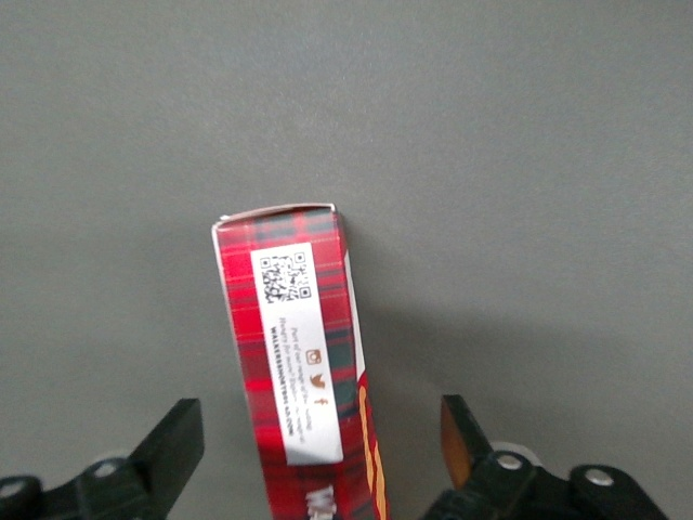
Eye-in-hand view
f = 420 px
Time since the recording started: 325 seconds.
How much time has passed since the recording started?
325 seconds
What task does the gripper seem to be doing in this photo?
Approaching a box to grasp it
Which is nearest the camera out of the spot at (319, 250) and the spot at (617, 178)?
The spot at (319, 250)
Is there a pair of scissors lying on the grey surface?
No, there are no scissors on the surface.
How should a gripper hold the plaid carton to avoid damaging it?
Gently by its sides, without crushing
